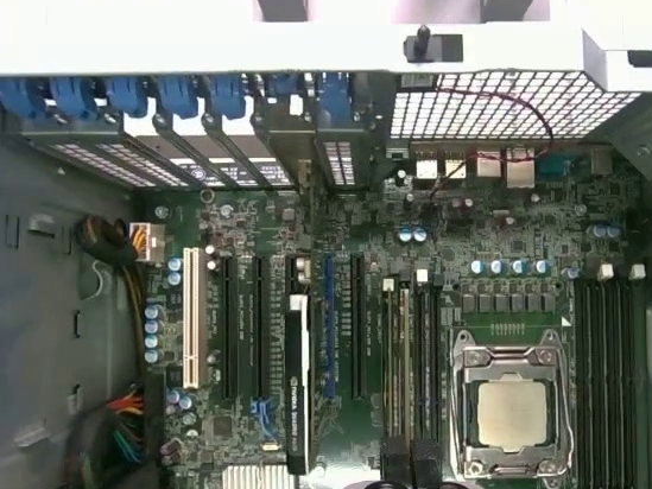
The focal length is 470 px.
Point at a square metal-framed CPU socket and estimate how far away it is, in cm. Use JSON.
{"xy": [513, 432], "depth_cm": 29.3}
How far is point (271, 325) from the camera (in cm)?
29.8
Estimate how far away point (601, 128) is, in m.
0.252
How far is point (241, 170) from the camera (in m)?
0.259
